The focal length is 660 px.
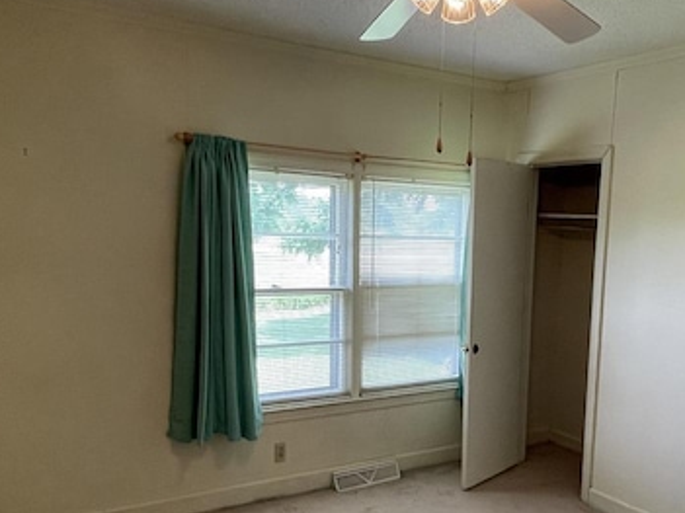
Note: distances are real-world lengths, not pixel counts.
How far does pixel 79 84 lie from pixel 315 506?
244 cm

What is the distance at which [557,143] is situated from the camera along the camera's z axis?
4.01 meters

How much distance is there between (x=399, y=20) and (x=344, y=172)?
5.55ft

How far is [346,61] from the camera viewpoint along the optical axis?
3848mm

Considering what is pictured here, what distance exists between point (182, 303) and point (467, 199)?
200 cm

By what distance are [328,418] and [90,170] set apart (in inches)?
73.0

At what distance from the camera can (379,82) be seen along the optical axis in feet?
13.0

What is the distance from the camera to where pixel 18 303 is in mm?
3094

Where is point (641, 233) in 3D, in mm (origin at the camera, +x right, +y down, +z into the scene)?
(1596, -122, 3465)

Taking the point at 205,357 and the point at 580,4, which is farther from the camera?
the point at 205,357

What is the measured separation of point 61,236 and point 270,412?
4.61 feet

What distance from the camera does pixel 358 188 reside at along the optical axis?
391 centimetres

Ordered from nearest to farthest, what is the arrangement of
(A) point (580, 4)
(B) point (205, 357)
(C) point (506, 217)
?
(A) point (580, 4) → (B) point (205, 357) → (C) point (506, 217)

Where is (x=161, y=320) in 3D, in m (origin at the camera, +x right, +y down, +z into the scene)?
(-0.90, 0.33, 3.39)

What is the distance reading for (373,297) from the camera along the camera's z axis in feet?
13.2

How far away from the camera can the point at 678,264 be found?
3262 mm

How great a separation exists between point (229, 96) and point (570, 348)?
2917 millimetres

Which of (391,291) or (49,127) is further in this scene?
(391,291)

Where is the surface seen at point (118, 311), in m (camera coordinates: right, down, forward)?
(-1.08, 0.28, 3.29)

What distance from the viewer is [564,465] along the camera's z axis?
4278mm

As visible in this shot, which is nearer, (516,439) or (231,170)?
(231,170)

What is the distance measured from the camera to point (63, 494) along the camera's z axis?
3214 millimetres

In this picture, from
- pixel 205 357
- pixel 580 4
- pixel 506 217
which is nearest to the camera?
pixel 580 4
